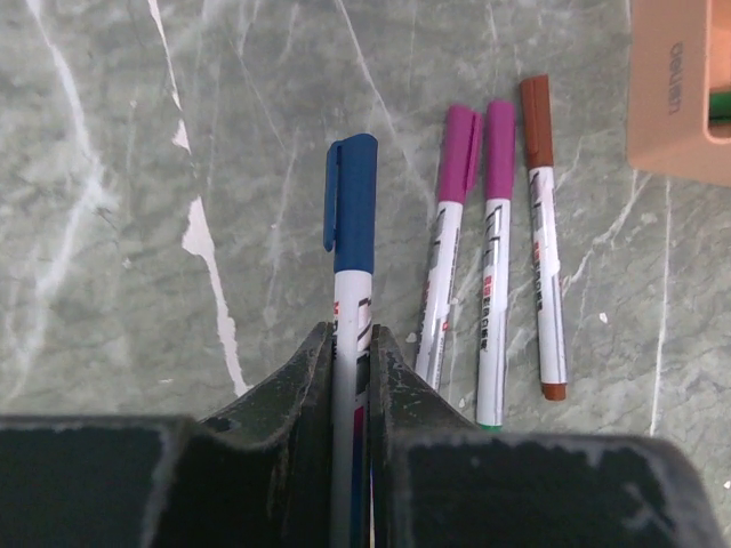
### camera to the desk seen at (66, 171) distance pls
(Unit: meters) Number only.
0.175

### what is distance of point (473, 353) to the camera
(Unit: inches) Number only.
8.1

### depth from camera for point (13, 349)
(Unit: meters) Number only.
0.169

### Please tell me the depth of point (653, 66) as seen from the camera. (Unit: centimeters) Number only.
21.9

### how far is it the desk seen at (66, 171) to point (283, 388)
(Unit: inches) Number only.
5.3

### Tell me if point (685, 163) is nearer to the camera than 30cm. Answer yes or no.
yes

